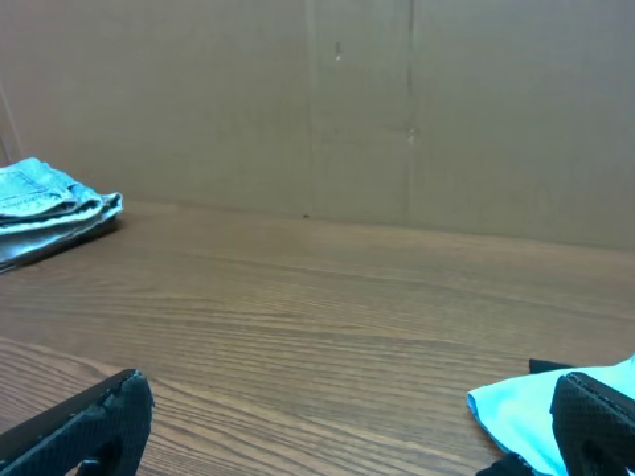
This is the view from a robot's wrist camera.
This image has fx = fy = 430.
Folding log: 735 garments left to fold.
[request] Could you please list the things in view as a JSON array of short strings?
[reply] ["folded denim item", "bright turquoise cloth", "wood-grain tabletop", "brown wall or panel", "two dark gripper fingers"]
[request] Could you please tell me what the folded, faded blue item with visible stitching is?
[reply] It is a folded piece of denim, such as a pair of jeans.
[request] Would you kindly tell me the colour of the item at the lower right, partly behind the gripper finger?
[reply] It is a bright, pale turquoise.
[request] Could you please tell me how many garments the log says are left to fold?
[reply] 735 garments
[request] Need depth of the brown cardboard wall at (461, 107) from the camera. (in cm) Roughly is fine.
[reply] It's about 55 centimetres away.
